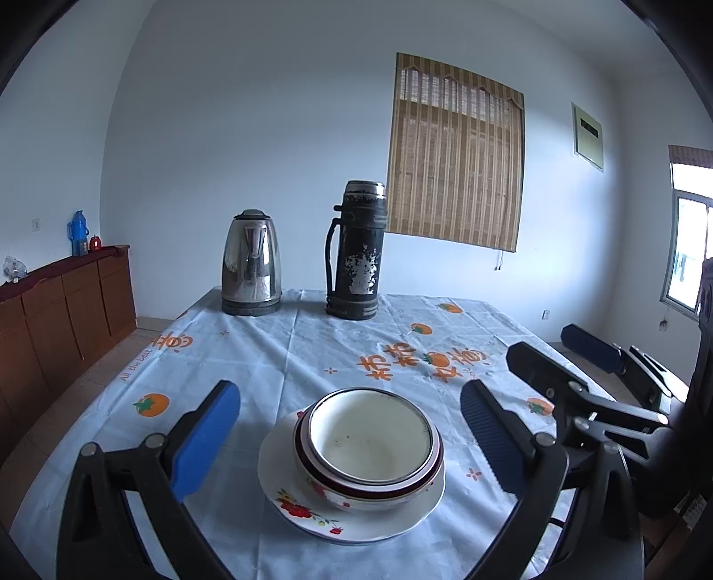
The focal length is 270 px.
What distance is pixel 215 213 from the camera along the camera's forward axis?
175.4 centimetres

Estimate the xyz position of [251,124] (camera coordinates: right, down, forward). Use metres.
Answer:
(-0.692, -1.288, 1.548)

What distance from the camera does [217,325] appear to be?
0.558 meters

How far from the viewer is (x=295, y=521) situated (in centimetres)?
15.6

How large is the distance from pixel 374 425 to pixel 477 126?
7.568 ft

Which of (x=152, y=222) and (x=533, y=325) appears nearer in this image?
(x=152, y=222)

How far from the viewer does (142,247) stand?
178.3cm

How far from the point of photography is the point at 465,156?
173.2cm

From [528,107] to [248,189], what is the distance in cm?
251.3

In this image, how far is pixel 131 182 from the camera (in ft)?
5.207

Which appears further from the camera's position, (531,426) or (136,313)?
(136,313)

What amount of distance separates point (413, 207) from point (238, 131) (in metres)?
1.411

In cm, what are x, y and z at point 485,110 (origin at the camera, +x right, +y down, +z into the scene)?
(112.5, -159.0, 159.8)

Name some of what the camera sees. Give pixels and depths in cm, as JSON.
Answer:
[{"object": "floral plate", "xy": [312, 513], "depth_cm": 17.4}, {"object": "persimmon-print tablecloth", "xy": [276, 357], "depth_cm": 46.7}]

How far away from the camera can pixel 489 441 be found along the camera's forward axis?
8.3 centimetres

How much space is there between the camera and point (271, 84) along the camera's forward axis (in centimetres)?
144.4

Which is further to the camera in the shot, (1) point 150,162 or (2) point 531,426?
(1) point 150,162

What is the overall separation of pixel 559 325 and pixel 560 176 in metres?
1.502
